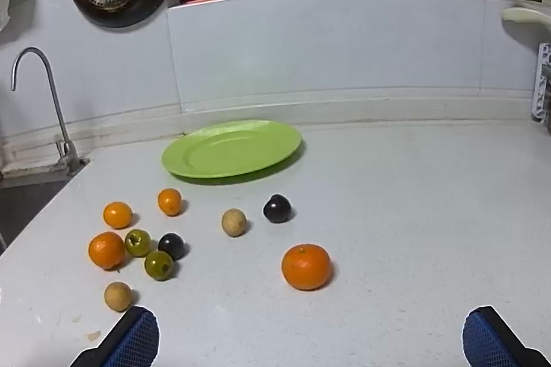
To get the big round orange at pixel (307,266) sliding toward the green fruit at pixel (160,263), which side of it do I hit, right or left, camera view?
right
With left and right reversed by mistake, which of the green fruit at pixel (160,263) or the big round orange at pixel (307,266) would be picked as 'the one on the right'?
the green fruit
